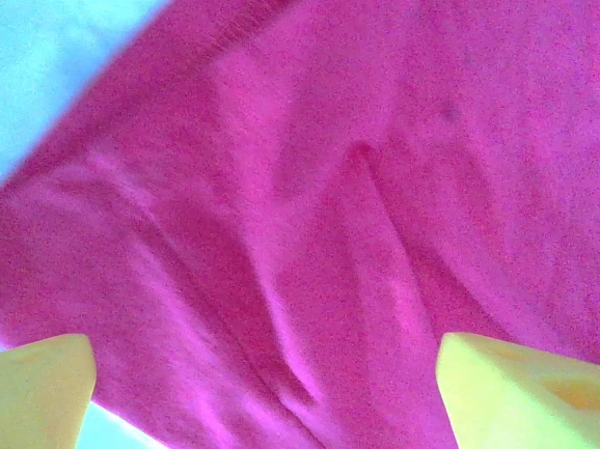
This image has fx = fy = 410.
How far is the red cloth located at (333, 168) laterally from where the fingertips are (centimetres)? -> 2.3cm right
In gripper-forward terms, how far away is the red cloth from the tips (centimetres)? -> 5.8cm
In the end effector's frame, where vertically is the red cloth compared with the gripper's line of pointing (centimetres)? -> 2.3cm up
